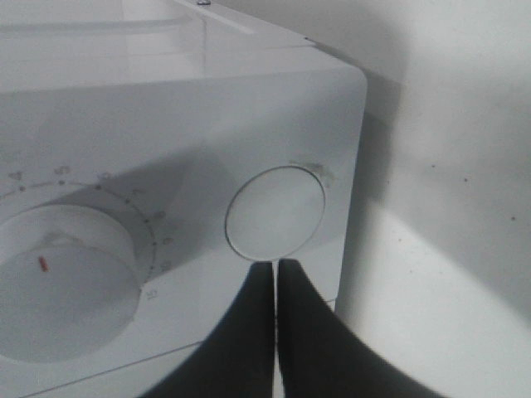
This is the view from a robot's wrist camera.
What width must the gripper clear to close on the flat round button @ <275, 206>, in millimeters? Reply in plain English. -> The real width of the flat round button @ <275, 206> is roughly 35 mm.
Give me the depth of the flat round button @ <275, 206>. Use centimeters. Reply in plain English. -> The flat round button @ <275, 206> sits 13.0 cm from the camera.
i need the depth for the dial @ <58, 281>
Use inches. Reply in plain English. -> The dial @ <58, 281> has a depth from the camera of 3.8 in.
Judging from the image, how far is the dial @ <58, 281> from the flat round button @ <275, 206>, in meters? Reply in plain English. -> The straight-line distance between the dial @ <58, 281> and the flat round button @ <275, 206> is 0.062 m.
